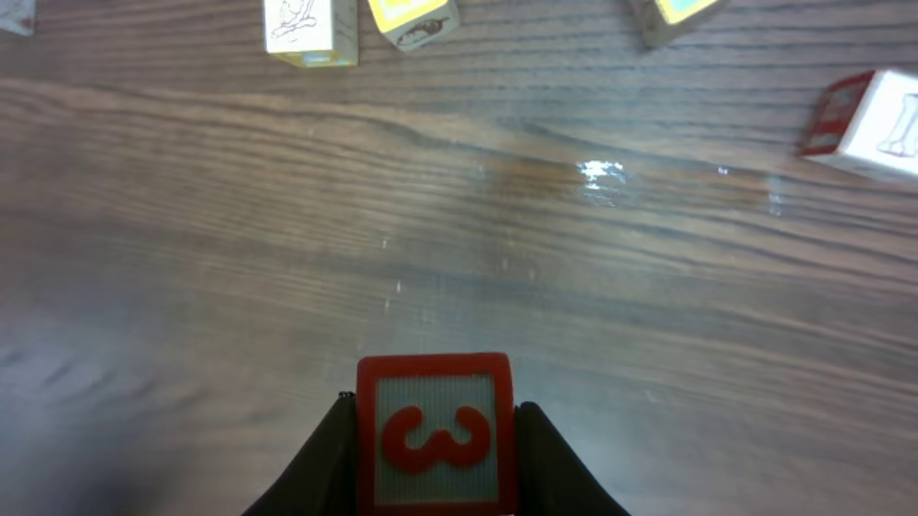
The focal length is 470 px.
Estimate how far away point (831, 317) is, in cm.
19.4
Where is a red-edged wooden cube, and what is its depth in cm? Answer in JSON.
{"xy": [435, 399], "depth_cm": 8.5}
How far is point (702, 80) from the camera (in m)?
0.19
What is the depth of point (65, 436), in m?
0.29
